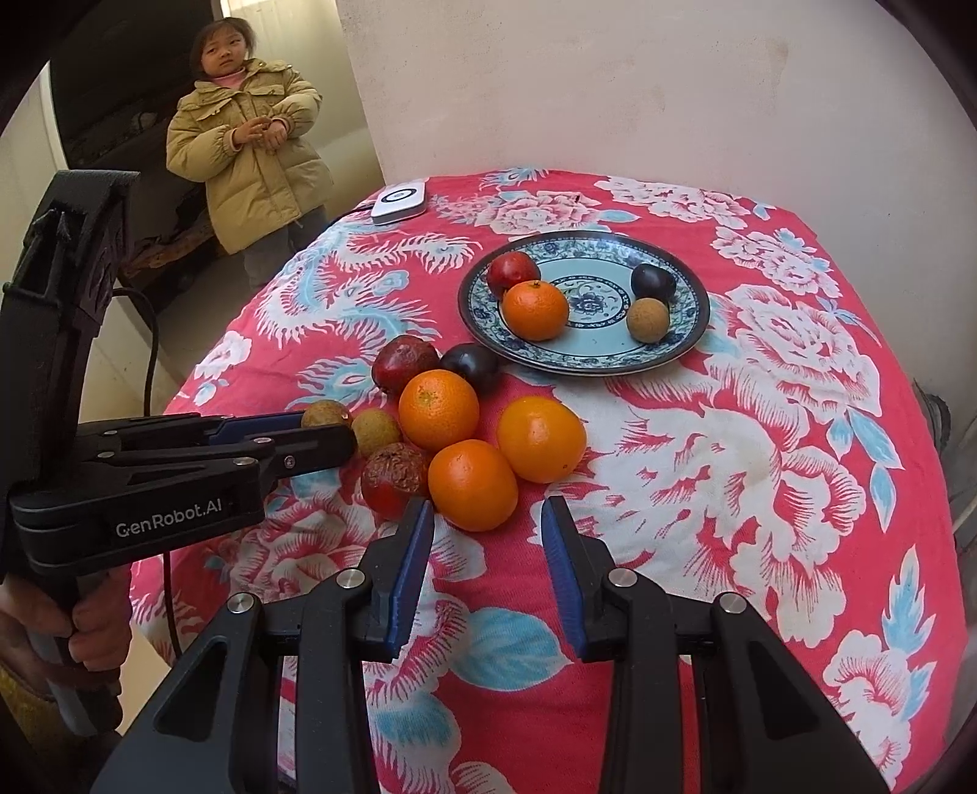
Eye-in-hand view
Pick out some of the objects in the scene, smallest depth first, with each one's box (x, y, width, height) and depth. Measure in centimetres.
1. orange fruit: [428, 439, 90, 94]; 12.4 cm
2. orange fruit: [496, 396, 91, 88]; 13.2 cm
3. dark red fruit: [361, 443, 67, 79]; 13.2 cm
4. orange fruit: [399, 370, 80, 82]; 14.5 cm
5. dark red fruit: [440, 343, 61, 52]; 16.9 cm
6. dark red fruit: [371, 335, 68, 61]; 17.1 cm
7. orange fruit: [501, 280, 68, 61]; 17.8 cm
8. dark red fruit: [486, 251, 55, 48]; 20.1 cm
9. blue patterned plate: [459, 230, 251, 147]; 23.5 cm
10. white electronic device: [371, 180, 56, 45]; 35.2 cm

